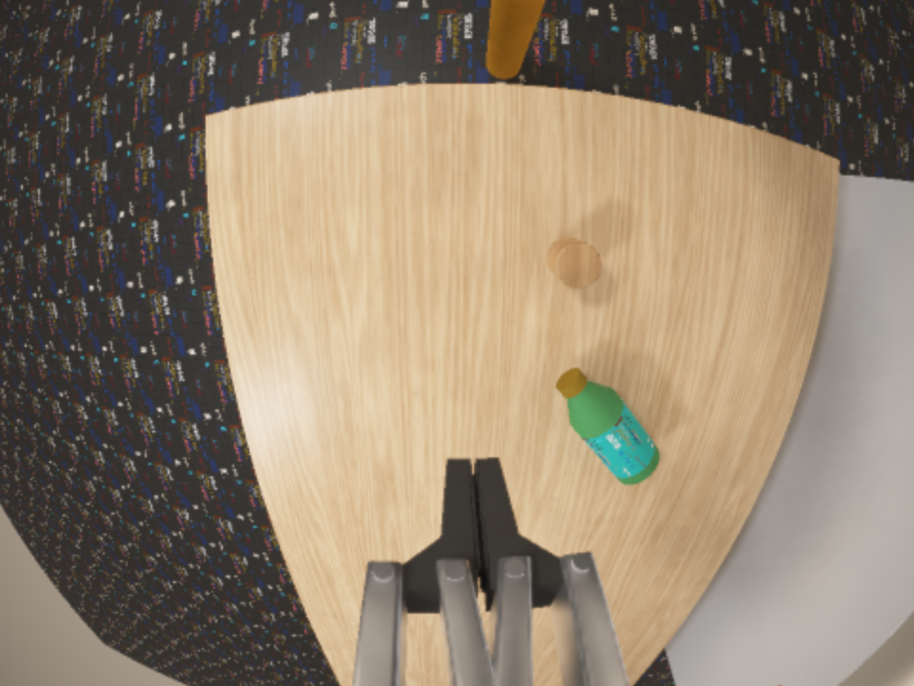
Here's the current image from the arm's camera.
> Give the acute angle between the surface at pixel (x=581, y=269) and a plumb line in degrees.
90
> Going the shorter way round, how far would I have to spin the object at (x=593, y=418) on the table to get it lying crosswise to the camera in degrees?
47
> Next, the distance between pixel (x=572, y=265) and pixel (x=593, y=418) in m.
0.150
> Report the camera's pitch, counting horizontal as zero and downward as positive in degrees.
70
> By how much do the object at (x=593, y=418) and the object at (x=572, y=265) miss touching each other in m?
0.085
